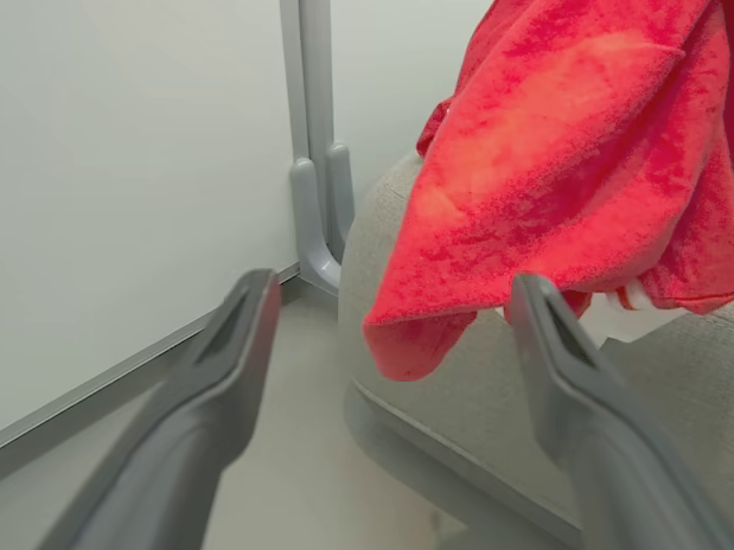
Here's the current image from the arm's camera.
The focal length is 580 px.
Pixel <345, 24> vs pixel <473, 292>: how much deeper into the scene is the first, in cm? Return JSON.
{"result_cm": 56.4}
Is pixel <636, 196> farther from the camera than pixel <412, 87>, or is it the other way around? Return JSON.
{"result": "pixel <412, 87>"}
closer to camera: pixel <544, 102> or pixel <305, 21>? Return JSON.
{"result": "pixel <544, 102>"}
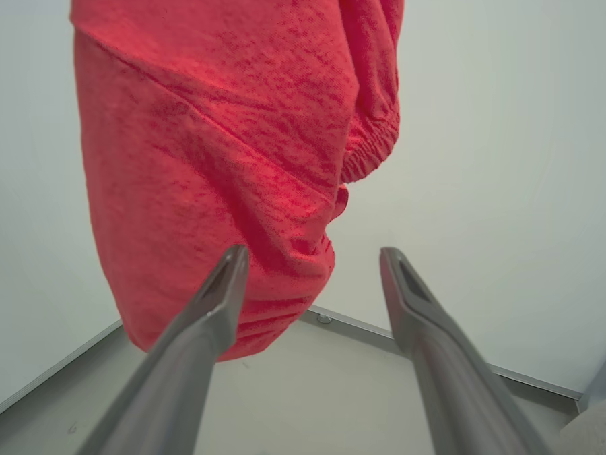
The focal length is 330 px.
Pixel <277, 380> vs pixel <417, 315>: how much deeper into the scene is the first, in cm? Return JSON.
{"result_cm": 61.4}
Is pixel <312, 414> farther from the camera than pixel <497, 187>, or is it the other way around? Return JSON.
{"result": "pixel <312, 414>"}
closer to camera: pixel <374, 114> or pixel <268, 371>? Return JSON.
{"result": "pixel <374, 114>"}
